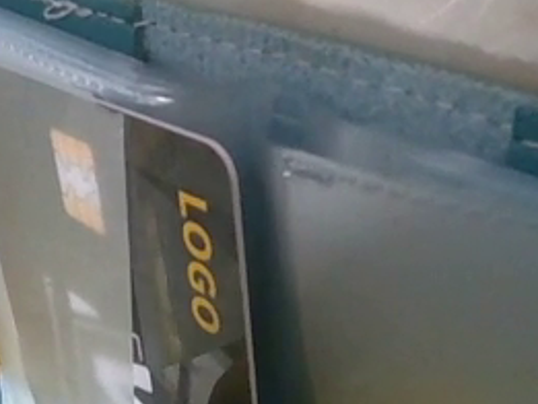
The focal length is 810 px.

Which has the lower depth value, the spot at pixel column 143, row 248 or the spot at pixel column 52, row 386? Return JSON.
{"answer": "spot at pixel column 143, row 248"}
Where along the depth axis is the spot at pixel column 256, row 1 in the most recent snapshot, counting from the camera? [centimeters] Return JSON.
{"answer_cm": 8.1}
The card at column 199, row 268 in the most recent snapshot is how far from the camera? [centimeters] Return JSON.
{"answer_cm": 8.5}
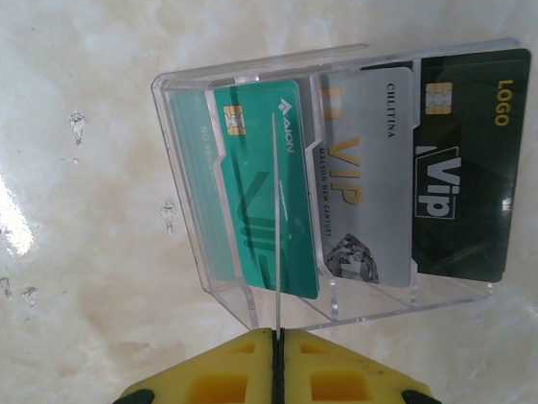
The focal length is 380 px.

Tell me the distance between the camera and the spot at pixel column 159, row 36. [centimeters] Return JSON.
{"answer_cm": 14.8}
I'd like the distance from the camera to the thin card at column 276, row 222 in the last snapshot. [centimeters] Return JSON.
{"answer_cm": 14.5}
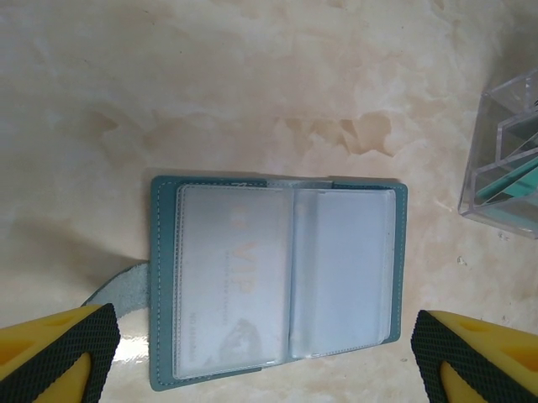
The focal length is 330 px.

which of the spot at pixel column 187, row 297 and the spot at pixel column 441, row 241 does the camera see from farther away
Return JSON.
{"answer": "spot at pixel column 441, row 241"}
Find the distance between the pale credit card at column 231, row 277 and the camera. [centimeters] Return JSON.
{"answer_cm": 16.3}
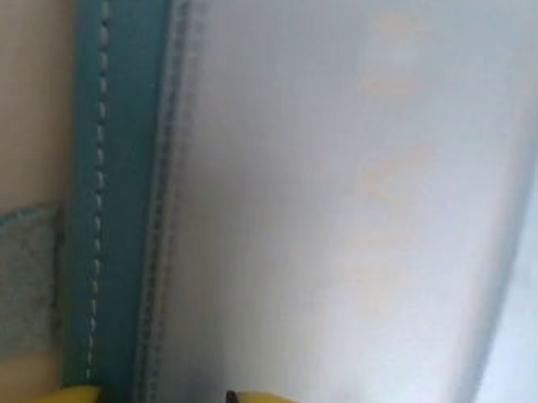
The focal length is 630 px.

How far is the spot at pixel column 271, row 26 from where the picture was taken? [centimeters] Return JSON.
{"answer_cm": 8.0}
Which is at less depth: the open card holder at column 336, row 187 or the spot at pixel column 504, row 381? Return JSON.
{"answer": "open card holder at column 336, row 187"}
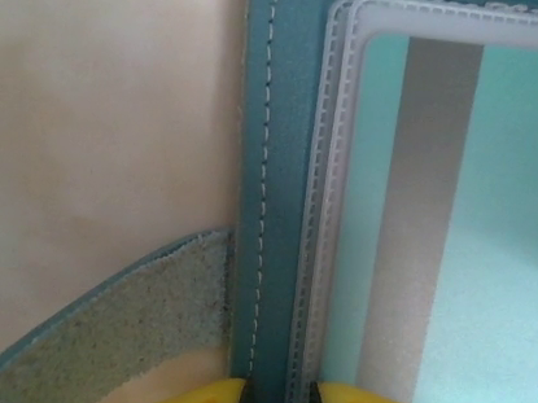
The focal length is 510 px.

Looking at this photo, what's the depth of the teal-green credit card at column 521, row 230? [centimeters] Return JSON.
{"answer_cm": 9.1}
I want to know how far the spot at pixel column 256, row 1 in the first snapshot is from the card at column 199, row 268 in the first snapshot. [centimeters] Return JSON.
{"answer_cm": 2.8}
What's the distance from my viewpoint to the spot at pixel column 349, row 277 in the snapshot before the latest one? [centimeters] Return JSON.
{"answer_cm": 9.7}
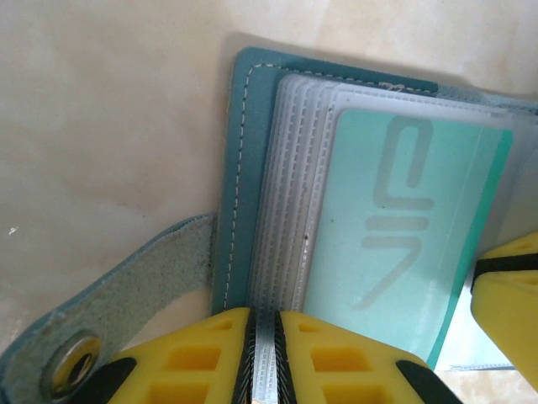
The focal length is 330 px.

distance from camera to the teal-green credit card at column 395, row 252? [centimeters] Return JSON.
{"answer_cm": 9.2}
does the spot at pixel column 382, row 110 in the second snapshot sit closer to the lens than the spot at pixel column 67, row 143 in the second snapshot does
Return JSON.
{"answer": true}
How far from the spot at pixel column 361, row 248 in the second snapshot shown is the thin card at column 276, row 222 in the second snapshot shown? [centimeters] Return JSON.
{"answer_cm": 3.7}
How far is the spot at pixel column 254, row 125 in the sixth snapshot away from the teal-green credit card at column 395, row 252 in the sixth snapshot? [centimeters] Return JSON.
{"answer_cm": 5.2}
